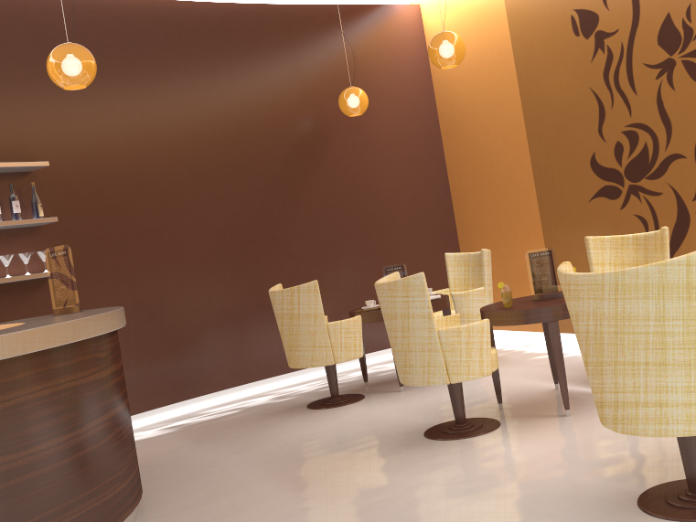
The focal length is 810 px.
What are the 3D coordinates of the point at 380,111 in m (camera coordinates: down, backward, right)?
(-1.61, -8.70, 0.35)

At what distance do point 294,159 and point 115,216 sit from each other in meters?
1.94

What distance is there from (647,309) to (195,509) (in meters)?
2.62

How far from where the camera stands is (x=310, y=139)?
832cm

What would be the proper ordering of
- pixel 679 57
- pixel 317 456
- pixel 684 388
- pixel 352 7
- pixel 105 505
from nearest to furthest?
pixel 684 388 < pixel 105 505 < pixel 317 456 < pixel 679 57 < pixel 352 7

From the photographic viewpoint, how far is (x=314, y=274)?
27.1 feet

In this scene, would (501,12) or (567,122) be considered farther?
(501,12)

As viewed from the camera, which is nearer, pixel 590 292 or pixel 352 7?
pixel 590 292

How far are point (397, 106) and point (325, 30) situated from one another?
1122 mm

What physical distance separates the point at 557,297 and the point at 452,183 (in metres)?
3.86

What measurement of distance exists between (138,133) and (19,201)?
126 centimetres

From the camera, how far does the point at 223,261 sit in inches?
305

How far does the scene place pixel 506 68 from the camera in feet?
25.4

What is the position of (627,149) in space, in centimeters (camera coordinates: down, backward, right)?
(-91, -647, 227)

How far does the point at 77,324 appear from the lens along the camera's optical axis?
3.79m

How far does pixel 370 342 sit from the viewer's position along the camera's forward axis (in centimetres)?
851

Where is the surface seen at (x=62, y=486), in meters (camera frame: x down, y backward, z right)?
(0.98, -3.64, -1.24)

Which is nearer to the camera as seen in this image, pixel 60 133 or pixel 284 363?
pixel 60 133

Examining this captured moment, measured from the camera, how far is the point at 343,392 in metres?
7.02

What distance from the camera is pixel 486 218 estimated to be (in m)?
8.47

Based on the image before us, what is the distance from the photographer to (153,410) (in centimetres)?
732

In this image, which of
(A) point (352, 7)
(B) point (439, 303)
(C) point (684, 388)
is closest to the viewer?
(C) point (684, 388)

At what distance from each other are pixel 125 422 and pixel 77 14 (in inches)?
167
